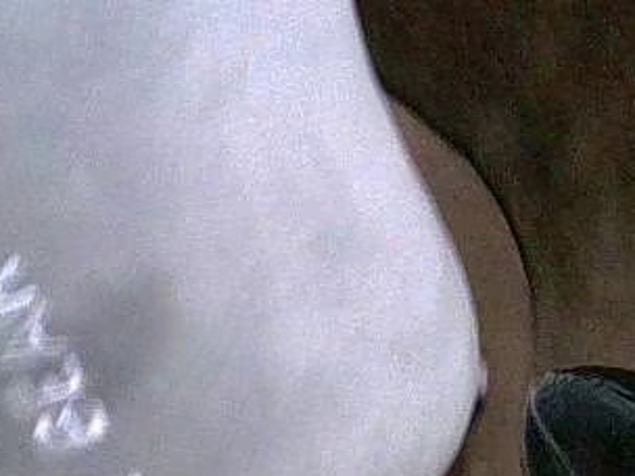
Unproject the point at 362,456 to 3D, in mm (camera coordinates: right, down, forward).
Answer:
(15, 73, 283)

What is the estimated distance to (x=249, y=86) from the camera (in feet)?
0.80

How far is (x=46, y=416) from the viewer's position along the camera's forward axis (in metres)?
0.22

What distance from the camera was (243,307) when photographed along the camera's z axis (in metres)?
0.25

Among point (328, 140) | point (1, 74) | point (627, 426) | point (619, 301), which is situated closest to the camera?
point (627, 426)

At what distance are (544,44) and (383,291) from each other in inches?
10.97

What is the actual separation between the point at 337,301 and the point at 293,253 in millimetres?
24

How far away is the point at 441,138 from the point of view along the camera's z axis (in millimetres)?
554

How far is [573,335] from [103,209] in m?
0.28

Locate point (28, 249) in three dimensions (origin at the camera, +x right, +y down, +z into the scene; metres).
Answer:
(-0.075, 0.003, 0.213)

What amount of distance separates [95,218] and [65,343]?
0.04 metres

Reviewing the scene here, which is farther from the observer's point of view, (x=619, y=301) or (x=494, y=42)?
(x=494, y=42)

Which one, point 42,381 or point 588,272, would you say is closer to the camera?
point 42,381

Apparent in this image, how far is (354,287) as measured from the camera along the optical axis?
0.898 feet

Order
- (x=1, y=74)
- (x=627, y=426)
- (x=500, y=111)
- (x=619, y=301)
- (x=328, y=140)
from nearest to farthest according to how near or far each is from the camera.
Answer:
(x=627, y=426), (x=1, y=74), (x=328, y=140), (x=619, y=301), (x=500, y=111)

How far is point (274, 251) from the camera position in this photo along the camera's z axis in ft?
0.83

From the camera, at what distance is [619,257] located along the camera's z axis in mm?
412

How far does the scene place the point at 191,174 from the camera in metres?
0.23

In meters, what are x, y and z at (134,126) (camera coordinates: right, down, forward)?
(-0.048, -0.029, 0.223)

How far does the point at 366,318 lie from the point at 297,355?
0.03 metres

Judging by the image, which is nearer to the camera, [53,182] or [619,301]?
[53,182]

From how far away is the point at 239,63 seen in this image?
24.1 centimetres

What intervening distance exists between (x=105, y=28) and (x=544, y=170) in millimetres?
323
